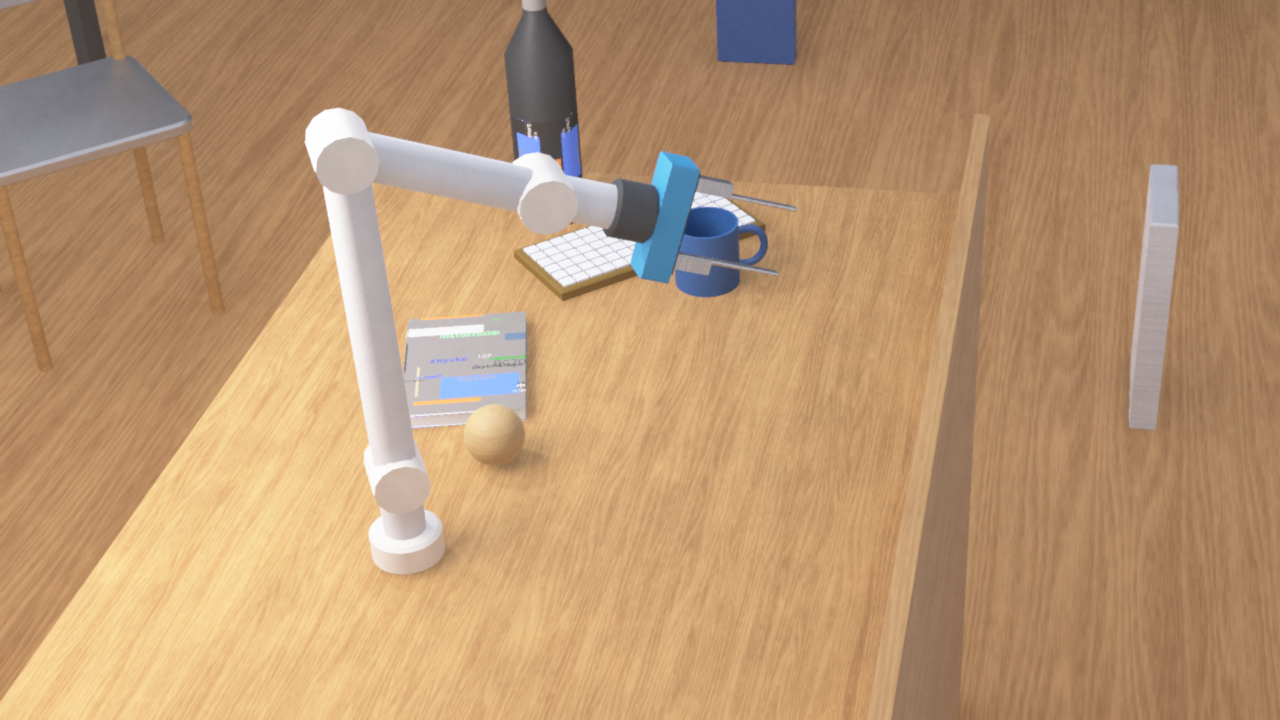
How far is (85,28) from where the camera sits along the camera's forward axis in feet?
16.246

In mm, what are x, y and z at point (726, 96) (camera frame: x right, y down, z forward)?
(221, -672, 4980)

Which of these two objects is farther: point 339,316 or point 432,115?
point 432,115

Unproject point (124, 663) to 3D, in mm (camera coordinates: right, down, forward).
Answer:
(-501, 295, 1895)

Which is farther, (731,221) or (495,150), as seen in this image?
(495,150)

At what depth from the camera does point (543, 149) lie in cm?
251.3

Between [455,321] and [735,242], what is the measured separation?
13.99 inches

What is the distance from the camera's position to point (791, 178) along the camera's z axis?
459.2cm

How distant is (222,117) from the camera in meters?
5.029

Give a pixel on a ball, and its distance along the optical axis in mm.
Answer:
(494, 434), 2095 mm

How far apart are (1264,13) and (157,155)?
293.3 centimetres

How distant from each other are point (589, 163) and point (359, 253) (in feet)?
9.655

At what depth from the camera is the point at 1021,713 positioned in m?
3.065

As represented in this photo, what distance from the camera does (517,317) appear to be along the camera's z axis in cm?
236.2

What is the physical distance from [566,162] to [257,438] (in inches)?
22.97

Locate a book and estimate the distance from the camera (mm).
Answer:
(465, 367), 2275 mm

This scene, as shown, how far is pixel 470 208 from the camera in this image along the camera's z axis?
2634 millimetres

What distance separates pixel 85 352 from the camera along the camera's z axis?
410.5cm

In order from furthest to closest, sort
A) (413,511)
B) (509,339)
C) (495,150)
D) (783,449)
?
(495,150) > (509,339) > (783,449) > (413,511)
